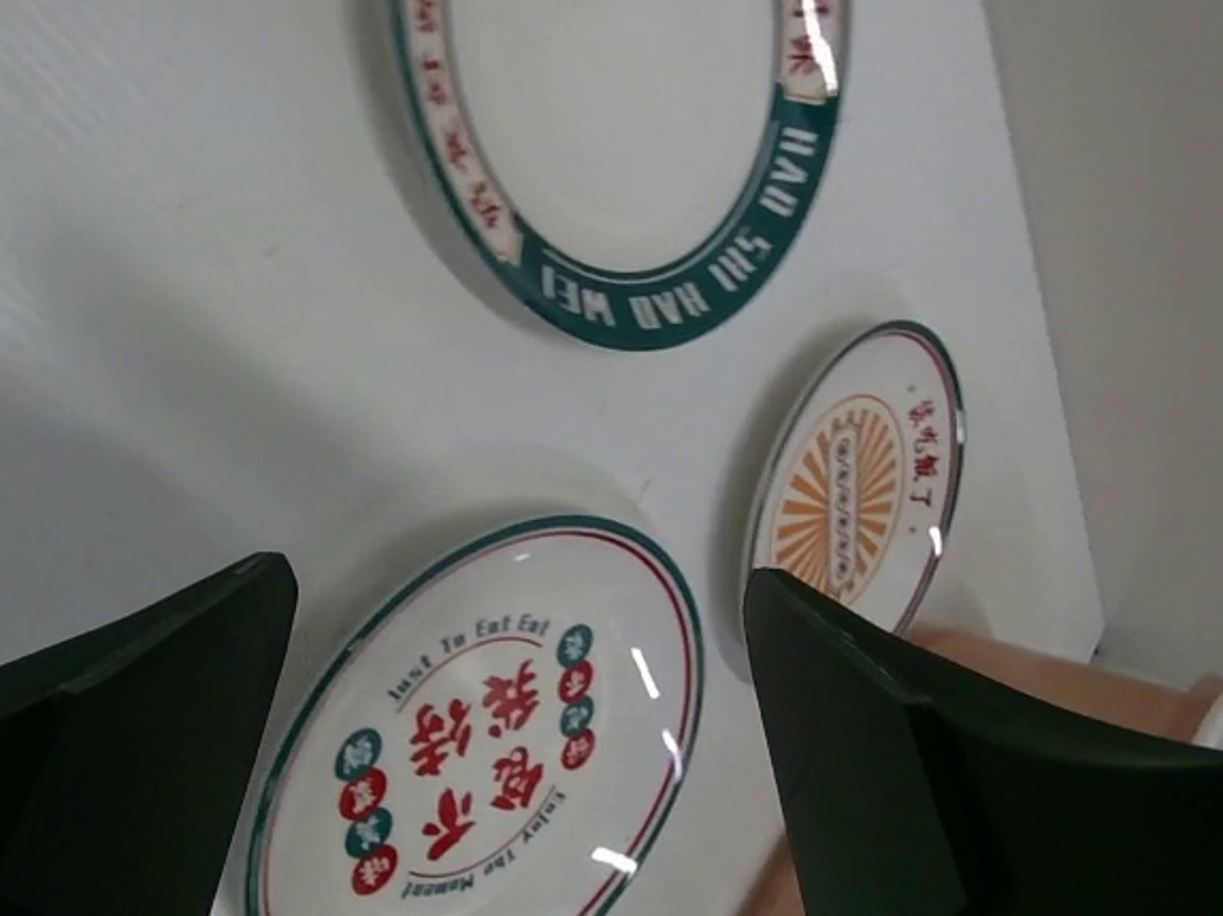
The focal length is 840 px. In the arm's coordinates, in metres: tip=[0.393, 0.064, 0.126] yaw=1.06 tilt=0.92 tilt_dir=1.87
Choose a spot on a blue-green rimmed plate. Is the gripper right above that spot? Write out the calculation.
Blue-green rimmed plate: at (478, 770)
Spot straight below the gripper: (259, 465)
Offset right in the picture ≈ 0.071 m
Offset up in the picture ≈ -0.126 m
Picture right, in the arm's axes = (cos(yaw), sin(yaw)) = (cos(1.06), sin(1.06)) = (0.489, 0.872)
Picture up, in the arm's axes = (-sin(yaw), cos(yaw)) = (-0.872, 0.489)
Move = offset right · picture right + offset up · picture up = 0.071 · (0.489, 0.872) + (-0.126) · (-0.872, 0.489) = (0.145, 0.000) m
Target = tip + move = (0.393, 0.064) + (0.145, 0.000) = (0.538, 0.064) m
Distance to move = √(0.145² + 0.000²) = 0.145 m
Lined up (within 0.02 m)? 0.145 ≥ 0.02, so no
